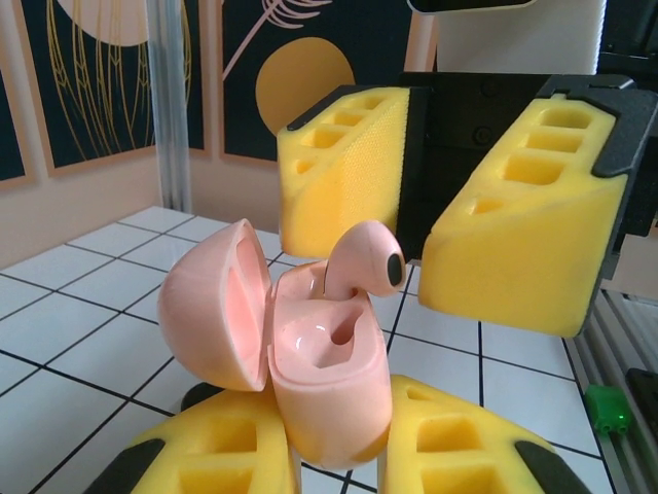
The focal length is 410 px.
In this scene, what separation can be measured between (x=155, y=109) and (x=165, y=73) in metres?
0.064

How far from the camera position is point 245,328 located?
70 mm

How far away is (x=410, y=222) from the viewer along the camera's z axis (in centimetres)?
15.1

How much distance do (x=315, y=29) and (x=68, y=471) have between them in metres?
0.632

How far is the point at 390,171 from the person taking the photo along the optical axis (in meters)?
0.122

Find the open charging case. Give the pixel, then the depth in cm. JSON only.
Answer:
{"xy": [329, 381], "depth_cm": 6.2}

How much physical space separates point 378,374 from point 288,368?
1.5 cm

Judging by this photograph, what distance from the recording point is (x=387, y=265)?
0.246 feet

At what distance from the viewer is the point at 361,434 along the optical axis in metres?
0.065

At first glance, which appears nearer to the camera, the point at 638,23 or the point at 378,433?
the point at 378,433

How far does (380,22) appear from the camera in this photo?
0.603 metres

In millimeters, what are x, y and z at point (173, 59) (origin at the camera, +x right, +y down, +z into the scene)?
(-267, -330, 701)

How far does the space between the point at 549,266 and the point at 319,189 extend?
0.163 feet

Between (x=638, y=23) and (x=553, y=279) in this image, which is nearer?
(x=553, y=279)

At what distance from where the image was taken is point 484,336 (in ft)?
1.614

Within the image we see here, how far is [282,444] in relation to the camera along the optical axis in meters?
0.062

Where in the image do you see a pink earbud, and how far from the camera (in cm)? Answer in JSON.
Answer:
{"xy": [365, 257], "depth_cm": 7.8}

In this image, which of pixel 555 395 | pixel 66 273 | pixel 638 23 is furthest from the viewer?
pixel 66 273

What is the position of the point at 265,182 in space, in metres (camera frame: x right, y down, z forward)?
(-0.113, -0.123, 0.752)
